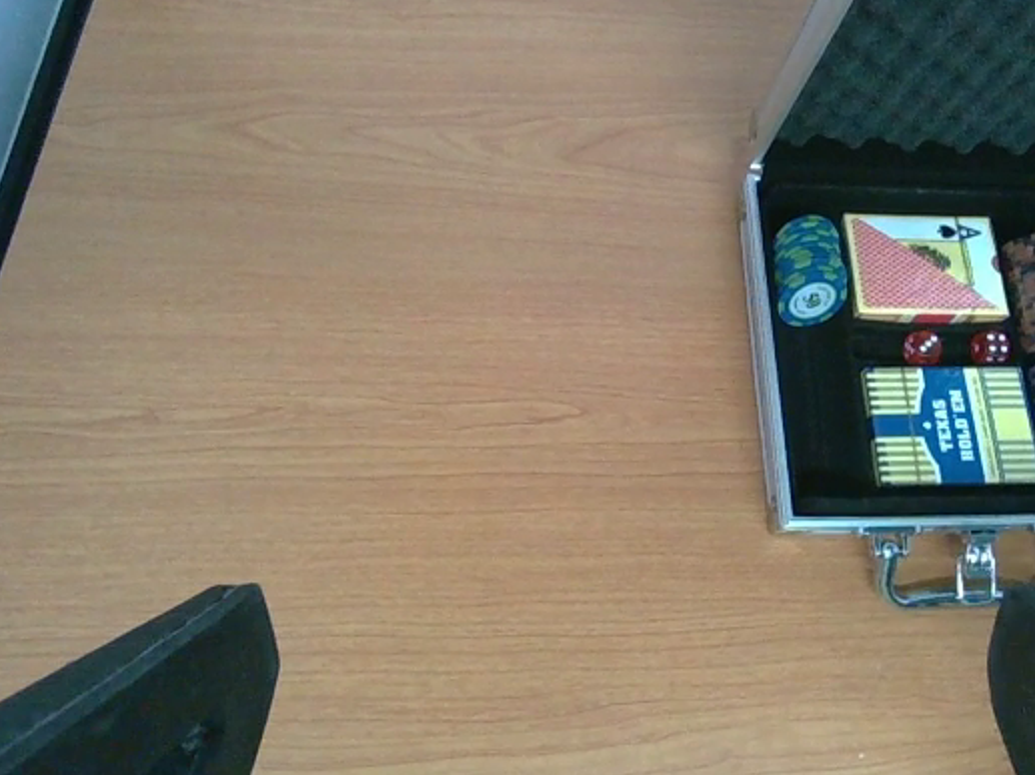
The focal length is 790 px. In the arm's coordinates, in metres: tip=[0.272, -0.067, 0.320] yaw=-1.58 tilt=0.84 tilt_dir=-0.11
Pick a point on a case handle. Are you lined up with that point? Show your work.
Case handle: at (975, 587)
Where the gripper would land if lowered straight down: (562, 672)
Gap right in the picture ≈ 0.211 m
Gap up in the picture ≈ 0.041 m
Picture right, in the arm's axes = (cos(yaw), sin(yaw)) = (cos(-1.58), sin(-1.58)) = (-0.009, -1.000)
Picture up, in the arm's axes = (-sin(yaw), cos(yaw)) = (1.000, -0.009)
Move = gap right * picture right + gap up * picture up = 0.211 * (-0.009, -1.000) + 0.041 * (1.000, -0.009) = (0.039, -0.211) m
Goal = tip + move = (0.272, -0.067) + (0.039, -0.211) = (0.311, -0.278) m
Distance to move = sqrt(0.039^2 + (-0.211)^2) = 0.215 m
Lined up (within 0.02 m)? 0.215 >= 0.02, so no
